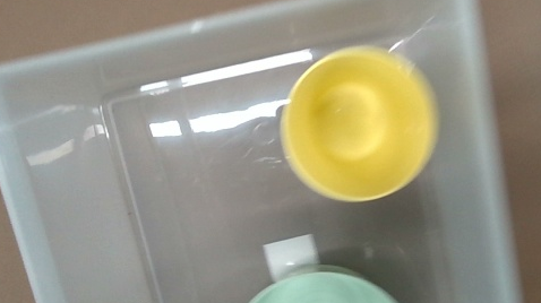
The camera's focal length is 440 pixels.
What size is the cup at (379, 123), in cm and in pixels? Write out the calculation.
Physical span ≈ 7.9 cm
Edge pixels: (281, 123), (437, 123)
Apparent span = 437 - 281 = 156 px
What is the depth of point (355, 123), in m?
0.292
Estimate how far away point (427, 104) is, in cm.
22.2
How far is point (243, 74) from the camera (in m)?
0.306
